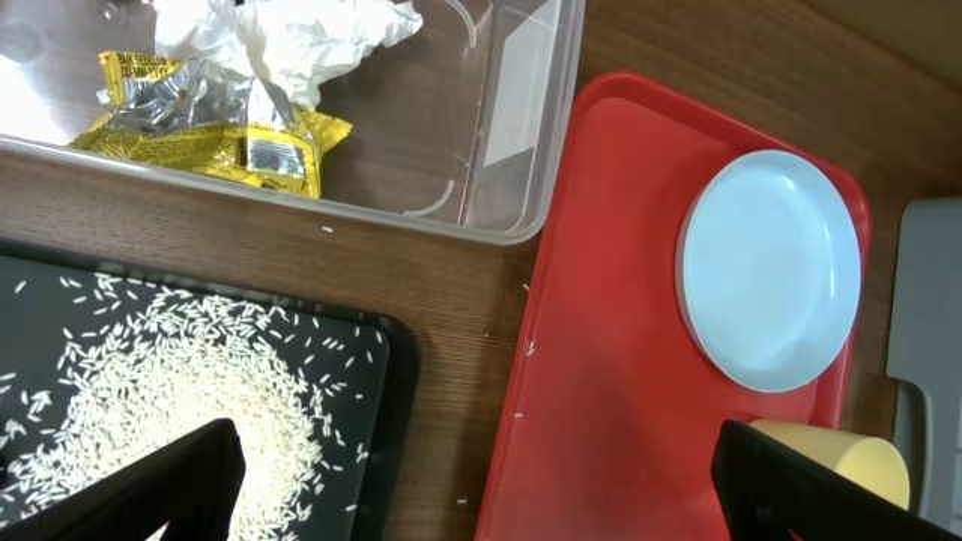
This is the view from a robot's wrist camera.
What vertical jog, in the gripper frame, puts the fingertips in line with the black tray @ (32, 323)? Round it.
It's 2in down.
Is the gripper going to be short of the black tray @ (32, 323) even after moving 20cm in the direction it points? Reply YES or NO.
NO
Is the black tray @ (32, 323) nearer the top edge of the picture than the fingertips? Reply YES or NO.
YES.
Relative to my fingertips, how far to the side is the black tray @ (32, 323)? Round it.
Something like 9in to the left.
